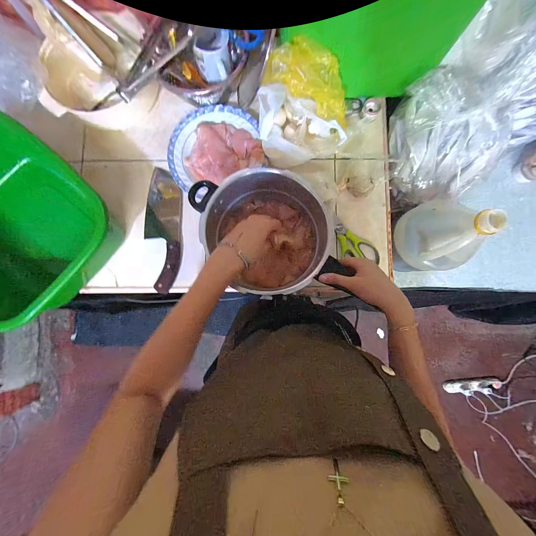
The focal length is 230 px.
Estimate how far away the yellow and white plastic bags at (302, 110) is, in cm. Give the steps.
Opposite edges: (300, 36), (300, 164)
Physical size across the line of sight ≈ 24.7 cm
Apparent size = 164 - 36 = 128 px
Distance from the camera = focal length · physical size / apparent size = 230 · 24.7 / 128 = 44.4 cm
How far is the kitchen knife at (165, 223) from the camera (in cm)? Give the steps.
Opposite edges: (162, 168), (162, 294)
Physical size across the line of sight ≈ 28.2 cm
Apparent size = 294 - 168 = 126 px
Distance from the camera = focal length · physical size / apparent size = 230 · 28.2 / 126 = 51.5 cm
